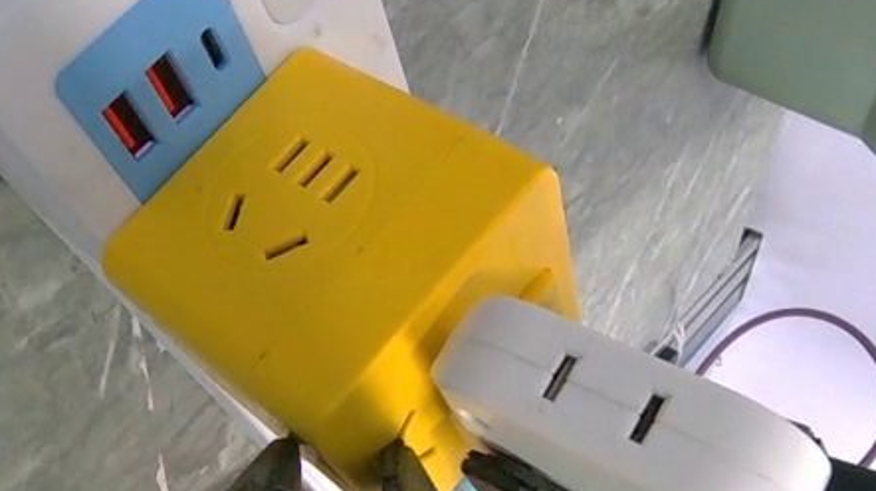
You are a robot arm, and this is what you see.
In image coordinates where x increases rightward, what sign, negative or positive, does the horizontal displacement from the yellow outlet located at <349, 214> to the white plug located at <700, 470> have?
positive

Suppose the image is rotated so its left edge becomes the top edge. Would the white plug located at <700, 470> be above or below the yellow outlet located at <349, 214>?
below

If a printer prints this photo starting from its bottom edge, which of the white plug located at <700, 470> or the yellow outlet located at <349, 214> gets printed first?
the white plug

